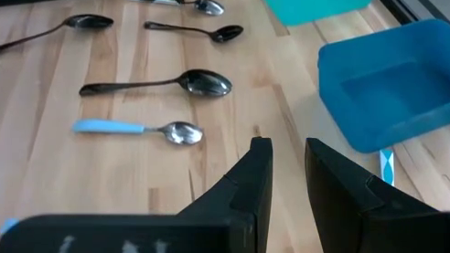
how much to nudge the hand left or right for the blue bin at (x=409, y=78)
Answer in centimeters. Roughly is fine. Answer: right: 18
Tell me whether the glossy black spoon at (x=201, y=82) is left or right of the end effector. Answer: left
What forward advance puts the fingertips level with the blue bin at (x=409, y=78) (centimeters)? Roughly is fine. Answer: 30
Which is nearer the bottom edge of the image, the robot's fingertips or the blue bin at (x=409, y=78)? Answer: the robot's fingertips
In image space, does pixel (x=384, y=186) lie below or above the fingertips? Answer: below
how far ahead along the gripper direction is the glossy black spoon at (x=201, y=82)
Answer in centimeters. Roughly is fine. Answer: 28
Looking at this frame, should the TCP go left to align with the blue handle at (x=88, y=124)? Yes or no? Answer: yes
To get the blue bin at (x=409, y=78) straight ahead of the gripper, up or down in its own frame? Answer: down
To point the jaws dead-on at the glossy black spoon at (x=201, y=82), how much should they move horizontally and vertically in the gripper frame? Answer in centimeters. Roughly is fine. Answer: left: 10 and down: 6
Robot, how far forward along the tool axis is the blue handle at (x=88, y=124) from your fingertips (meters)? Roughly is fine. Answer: 0.23
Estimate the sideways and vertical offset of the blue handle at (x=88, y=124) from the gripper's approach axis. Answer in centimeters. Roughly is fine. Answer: left: 23 and down: 10
